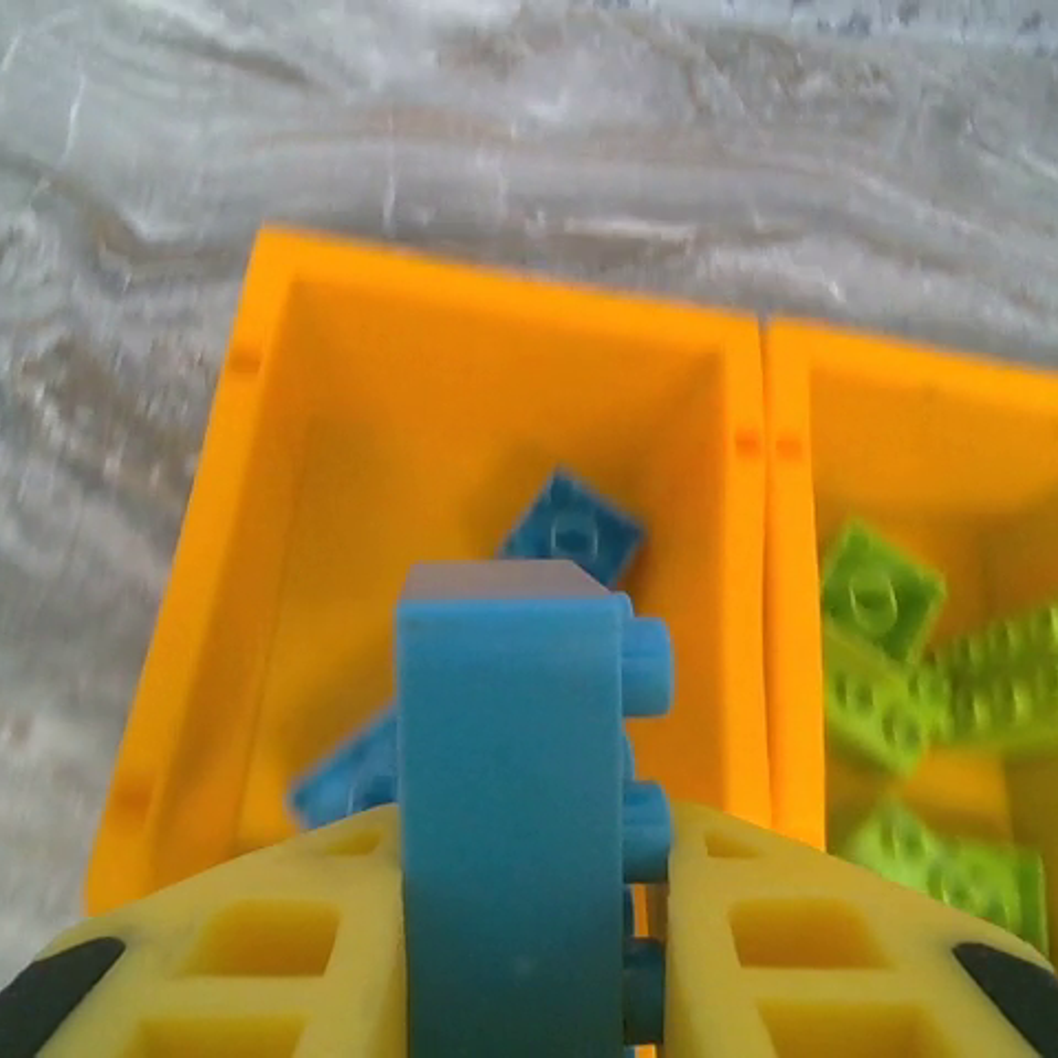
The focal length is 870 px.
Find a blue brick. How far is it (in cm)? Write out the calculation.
Position in the image: (512, 752)
Edges: (397, 807), (622, 813)
Span in the image = √((622 - 397)² + (813 - 807)²) = 225 px
Real span ≈ 1.9 cm
Distance = focal length · real span / span in the image = 870 · 1.9 / 225 = 7.3 cm
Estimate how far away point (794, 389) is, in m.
0.201
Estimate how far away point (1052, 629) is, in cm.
21.1
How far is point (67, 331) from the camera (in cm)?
25.9
